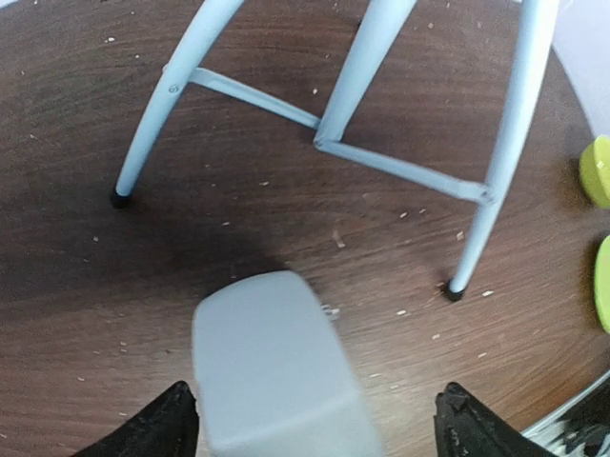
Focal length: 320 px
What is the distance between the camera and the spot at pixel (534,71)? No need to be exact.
9 centimetres
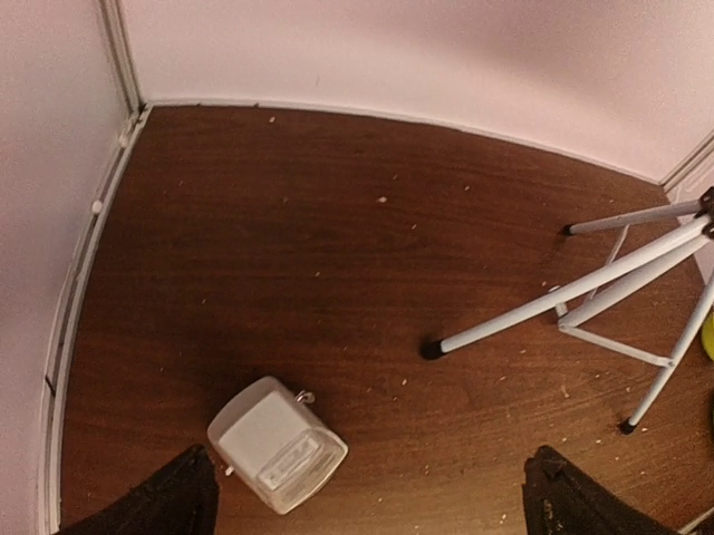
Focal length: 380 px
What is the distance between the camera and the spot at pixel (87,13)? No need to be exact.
31 centimetres
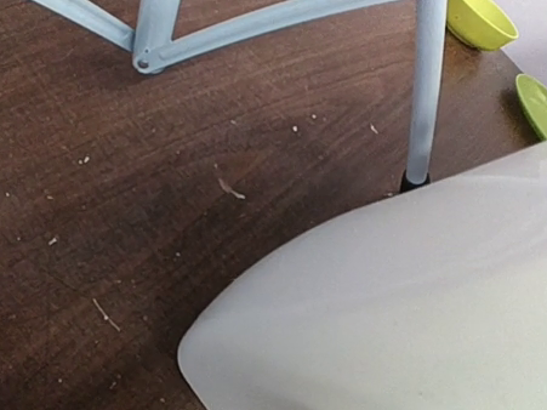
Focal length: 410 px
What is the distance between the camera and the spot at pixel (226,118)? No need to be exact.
25 centimetres
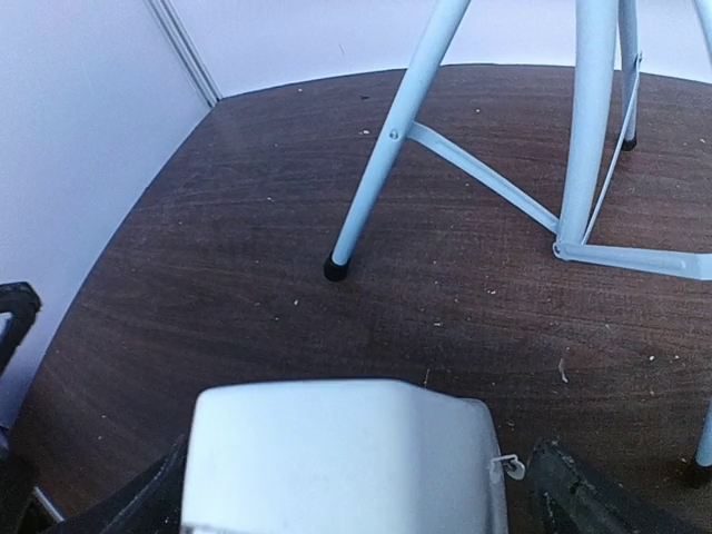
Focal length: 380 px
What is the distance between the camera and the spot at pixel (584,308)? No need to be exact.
24 centimetres
